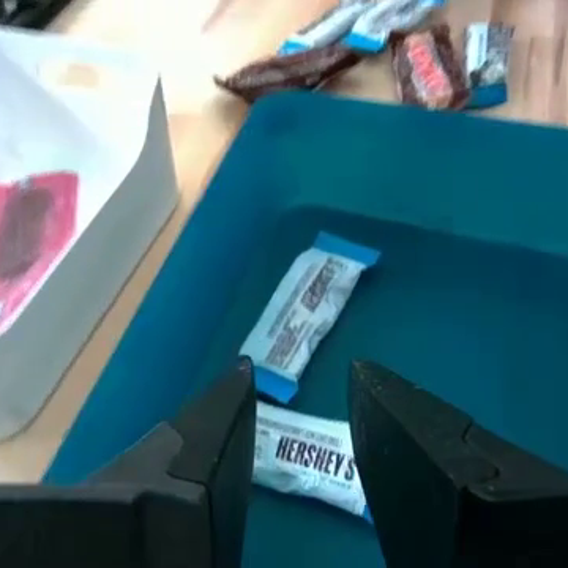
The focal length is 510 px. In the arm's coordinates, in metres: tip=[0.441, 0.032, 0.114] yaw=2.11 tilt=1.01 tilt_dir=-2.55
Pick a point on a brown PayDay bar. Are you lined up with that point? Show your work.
Brown PayDay bar: at (302, 70)
Where the gripper would land if lowered straight down: (308, 515)
Offset right in the image: about 0.012 m
Offset up in the image: about 0.264 m
Image right, in the arm's axes = (cos(yaw), sin(yaw)) = (cos(2.11), sin(2.11)) = (-0.513, 0.858)
Image up, in the arm's axes = (-sin(yaw), cos(yaw)) = (-0.858, -0.513)
Move = offset right * image right + offset up * image up = 0.012 * (-0.513, 0.858) + 0.264 * (-0.858, -0.513) = (-0.233, -0.125) m
Target = tip + move = (0.441, 0.032) + (-0.233, -0.125) = (0.208, -0.093) m
Length of the move = sqrt((-0.233)^2 + (-0.125)^2) = 0.264 m
Lined up (within 0.02 m)? 0.264 >= 0.02, so no
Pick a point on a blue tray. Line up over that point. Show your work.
Blue tray: at (537, 300)
Where the gripper would land if lowered straight down: (308, 515)
Offset right in the image: about 0.114 m
Offset up in the image: about 0.091 m
Image right, in the arm's axes = (cos(yaw), sin(yaw)) = (cos(2.11), sin(2.11)) = (-0.513, 0.858)
Image up, in the arm's axes = (-sin(yaw), cos(yaw)) = (-0.858, -0.513)
Move = offset right * image right + offset up * image up = 0.114 * (-0.513, 0.858) + 0.091 * (-0.858, -0.513) = (-0.137, 0.051) m
Target = tip + move = (0.441, 0.032) + (-0.137, 0.051) = (0.304, 0.083) m
Length of the move = sqrt((-0.137)^2 + 0.051^2) = 0.146 m
Lined up already (within 0.02 m)? 0.146 >= 0.02, so no
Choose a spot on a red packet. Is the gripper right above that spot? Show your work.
Red packet: at (24, 229)
Where the gripper would land if lowered straight down: (308, 515)
Offset right in the image: about -0.152 m
Offset up in the image: about 0.153 m
Image right, in the arm's axes = (cos(yaw), sin(yaw)) = (cos(2.11), sin(2.11)) = (-0.513, 0.858)
Image up, in the arm's axes = (-sin(yaw), cos(yaw)) = (-0.858, -0.513)
Move = offset right * image right + offset up * image up = -0.152 * (-0.513, 0.858) + 0.153 * (-0.858, -0.513) = (-0.053, -0.209) m
Target = tip + move = (0.441, 0.032) + (-0.053, -0.209) = (0.388, -0.177) m
Length of the move = sqrt((-0.053)^2 + (-0.209)^2) = 0.216 m
Lined up (within 0.02 m)? 0.216 >= 0.02, so no
